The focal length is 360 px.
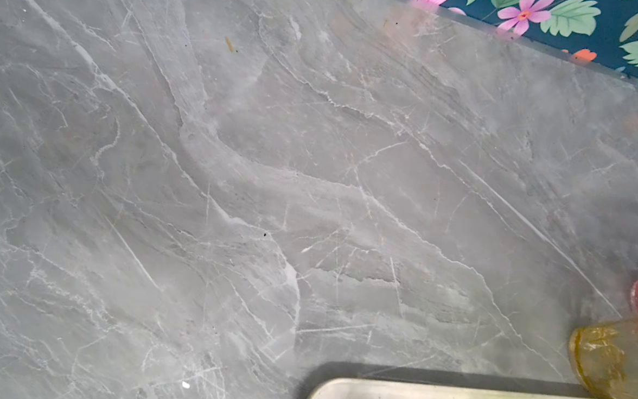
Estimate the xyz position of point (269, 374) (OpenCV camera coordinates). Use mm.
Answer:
(-39, 125, 269)

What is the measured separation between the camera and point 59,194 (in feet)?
0.779

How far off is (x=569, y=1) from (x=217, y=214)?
0.508 meters

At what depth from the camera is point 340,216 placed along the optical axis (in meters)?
0.343

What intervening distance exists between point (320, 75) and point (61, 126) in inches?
9.57

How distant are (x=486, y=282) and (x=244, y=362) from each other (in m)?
0.253

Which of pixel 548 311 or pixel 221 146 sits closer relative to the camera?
pixel 221 146

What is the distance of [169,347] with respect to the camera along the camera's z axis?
0.241 metres

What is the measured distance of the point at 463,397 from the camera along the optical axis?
0.336m

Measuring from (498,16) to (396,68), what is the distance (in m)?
0.202

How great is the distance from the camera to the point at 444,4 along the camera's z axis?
52.9 cm

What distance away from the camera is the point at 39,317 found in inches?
8.17

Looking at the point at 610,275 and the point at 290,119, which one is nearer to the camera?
the point at 290,119

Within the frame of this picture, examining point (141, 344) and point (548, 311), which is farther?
point (548, 311)

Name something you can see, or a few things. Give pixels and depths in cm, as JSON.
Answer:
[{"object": "table", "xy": [130, 187], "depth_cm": 26.3}]

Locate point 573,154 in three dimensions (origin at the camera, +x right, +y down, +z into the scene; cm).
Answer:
(28.8, -4.4, 51.6)

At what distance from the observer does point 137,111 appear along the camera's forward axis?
28.5cm

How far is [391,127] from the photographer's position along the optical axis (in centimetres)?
40.5
